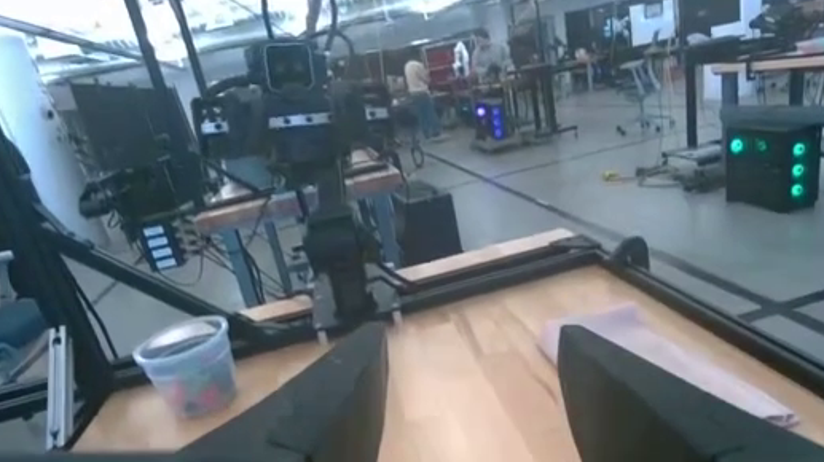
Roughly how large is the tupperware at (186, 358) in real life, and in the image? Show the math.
Actual span ≈ 11.2 cm
Endpoints: (176, 324), (203, 414)
Span in the image = sqrt((203 - 176)^2 + (414 - 324)^2) = 94 px
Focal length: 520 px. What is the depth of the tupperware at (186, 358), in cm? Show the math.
Depth = focal length * actual span / span in the image = 520 * 11.2 / 94 = 62.0 cm
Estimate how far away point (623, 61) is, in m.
4.77
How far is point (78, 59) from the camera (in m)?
4.22
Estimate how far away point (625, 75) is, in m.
5.13
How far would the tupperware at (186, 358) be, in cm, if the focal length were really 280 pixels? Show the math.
Depth = focal length * actual span / span in the image = 280 * 11.2 / 94 = 33.4 cm
